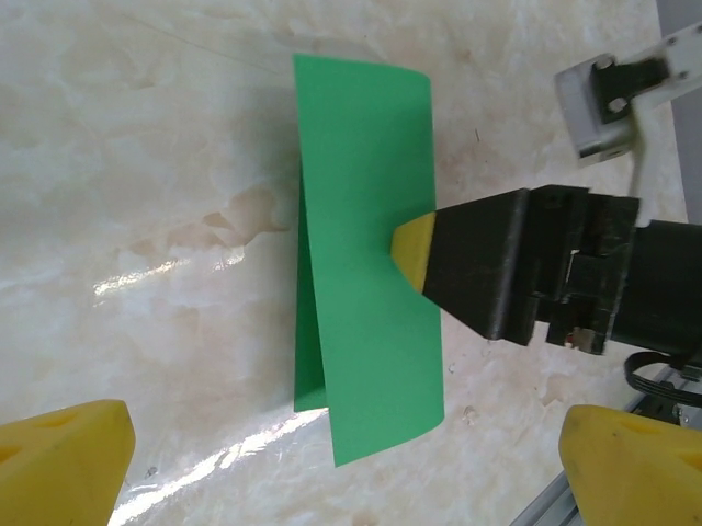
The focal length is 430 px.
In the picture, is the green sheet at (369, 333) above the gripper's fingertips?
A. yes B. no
A

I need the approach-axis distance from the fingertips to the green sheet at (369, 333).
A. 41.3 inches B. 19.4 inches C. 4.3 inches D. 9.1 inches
C

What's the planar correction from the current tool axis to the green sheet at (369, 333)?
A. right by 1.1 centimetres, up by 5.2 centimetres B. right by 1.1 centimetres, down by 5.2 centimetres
B

